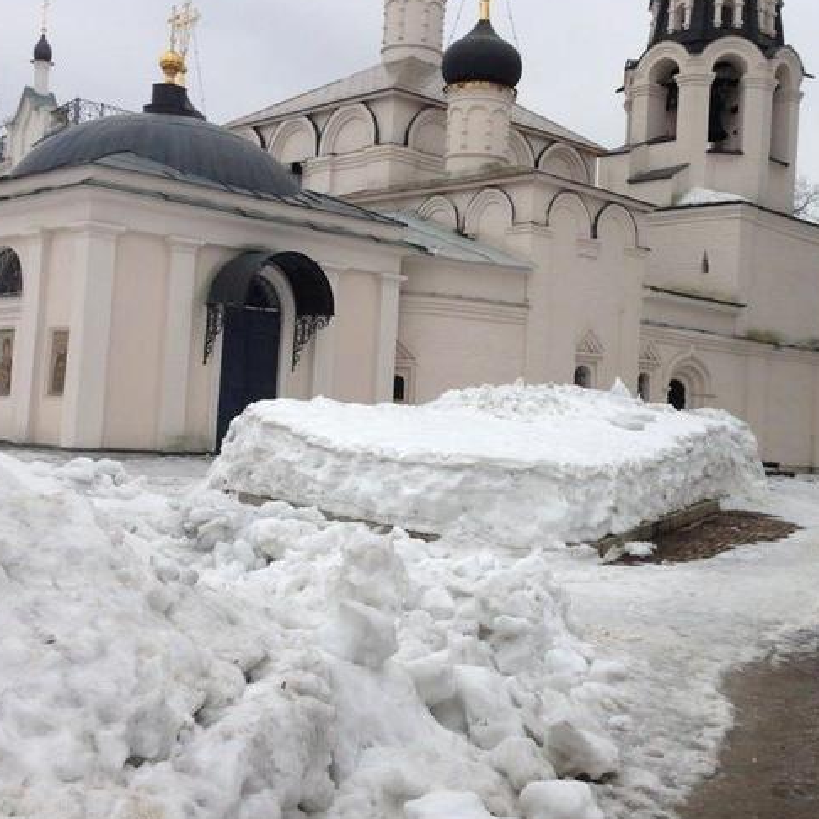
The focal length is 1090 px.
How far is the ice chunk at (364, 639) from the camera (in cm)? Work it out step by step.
Edges: (363, 603), (364, 667)
Real span ≈ 22.8 cm
Apparent span = √((364 − 363)² + (667 − 603)²) = 64 px
Distance from the camera = focal length × real span ÷ apparent span = 1090 × 22.8 ÷ 64 = 388.3 cm
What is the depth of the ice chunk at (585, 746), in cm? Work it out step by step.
Edges: (544, 750), (618, 750)
Real span ≈ 25.7 cm
Apparent span = 618 − 544 = 74 px
Distance from the camera = focal length × real span ÷ apparent span = 1090 × 25.7 ÷ 74 = 378.6 cm
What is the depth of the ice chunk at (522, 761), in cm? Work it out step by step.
Edges: (505, 738), (533, 782)
Real span ≈ 17.4 cm
Apparent span = √((533 − 505)² + (782 − 738)²) = 52 px
Distance from the camera = focal length × real span ÷ apparent span = 1090 × 17.4 ÷ 52 = 364.7 cm
